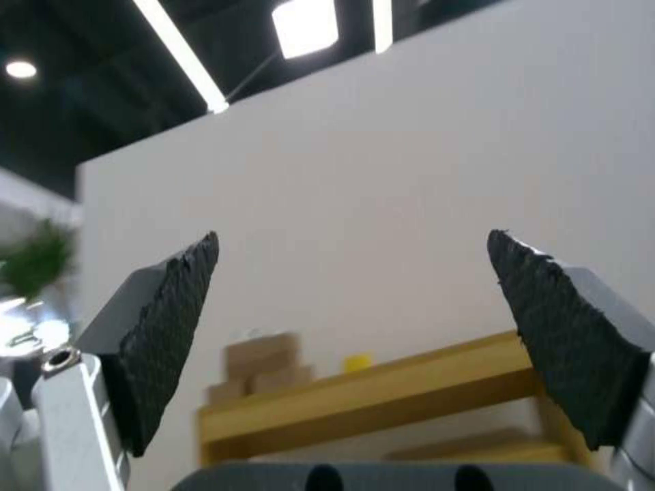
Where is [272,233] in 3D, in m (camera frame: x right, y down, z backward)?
(-0.313, -0.063, -1.900)

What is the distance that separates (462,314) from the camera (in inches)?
64.69

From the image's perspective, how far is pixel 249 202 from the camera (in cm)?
194.1

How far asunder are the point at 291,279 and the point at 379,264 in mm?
484

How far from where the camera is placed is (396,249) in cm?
175.2

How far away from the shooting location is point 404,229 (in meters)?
1.76

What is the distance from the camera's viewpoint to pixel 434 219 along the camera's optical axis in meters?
1.73

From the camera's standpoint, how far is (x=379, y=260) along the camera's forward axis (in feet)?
5.78

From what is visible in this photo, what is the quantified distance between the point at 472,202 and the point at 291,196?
3.185 ft

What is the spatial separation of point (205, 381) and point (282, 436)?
769 millimetres

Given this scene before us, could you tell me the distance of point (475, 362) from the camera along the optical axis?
1.16m

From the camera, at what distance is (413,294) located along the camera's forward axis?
170.3 centimetres

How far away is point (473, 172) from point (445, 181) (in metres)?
0.14

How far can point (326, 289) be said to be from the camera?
1.80 m

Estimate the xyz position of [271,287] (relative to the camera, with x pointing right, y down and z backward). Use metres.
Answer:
(-0.305, 0.161, -1.829)

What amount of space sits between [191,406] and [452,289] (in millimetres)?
1488

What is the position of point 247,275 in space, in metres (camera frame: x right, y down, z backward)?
(-0.446, 0.112, -1.854)

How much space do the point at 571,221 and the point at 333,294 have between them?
119.6cm
